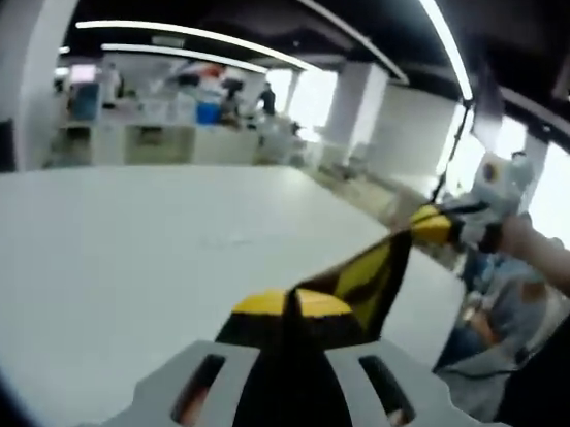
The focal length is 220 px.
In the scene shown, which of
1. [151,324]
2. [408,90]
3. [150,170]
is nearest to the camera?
[151,324]

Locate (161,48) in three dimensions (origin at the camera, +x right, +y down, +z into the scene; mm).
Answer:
(-3432, -4389, 4010)

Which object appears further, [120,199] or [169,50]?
[169,50]

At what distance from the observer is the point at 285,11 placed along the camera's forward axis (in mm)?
2435

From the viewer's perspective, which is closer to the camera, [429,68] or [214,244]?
[214,244]

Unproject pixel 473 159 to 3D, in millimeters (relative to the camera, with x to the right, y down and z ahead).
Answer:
(3199, -850, 2622)

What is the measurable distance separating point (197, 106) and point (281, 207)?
76.82 inches

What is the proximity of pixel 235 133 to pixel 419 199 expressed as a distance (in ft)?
7.08

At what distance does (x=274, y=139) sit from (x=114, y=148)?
5.963 ft

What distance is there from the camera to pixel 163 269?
0.42 m

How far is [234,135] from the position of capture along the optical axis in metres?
2.35

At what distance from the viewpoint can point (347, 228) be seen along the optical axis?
830 millimetres

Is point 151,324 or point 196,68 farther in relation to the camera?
point 196,68

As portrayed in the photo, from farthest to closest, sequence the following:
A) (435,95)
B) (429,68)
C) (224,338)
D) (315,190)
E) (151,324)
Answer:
(435,95), (429,68), (315,190), (151,324), (224,338)

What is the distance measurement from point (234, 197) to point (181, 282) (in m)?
0.46

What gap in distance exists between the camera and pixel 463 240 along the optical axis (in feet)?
0.61

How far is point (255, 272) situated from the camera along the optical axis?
0.51m

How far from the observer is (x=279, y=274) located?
52.3 cm

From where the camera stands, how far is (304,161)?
2.70 m

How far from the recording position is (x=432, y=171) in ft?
12.82

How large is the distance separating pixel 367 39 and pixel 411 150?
8.488 ft

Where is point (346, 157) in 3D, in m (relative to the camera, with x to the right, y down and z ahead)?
(1.200, -1.089, 4.083)

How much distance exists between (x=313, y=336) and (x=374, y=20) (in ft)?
12.38
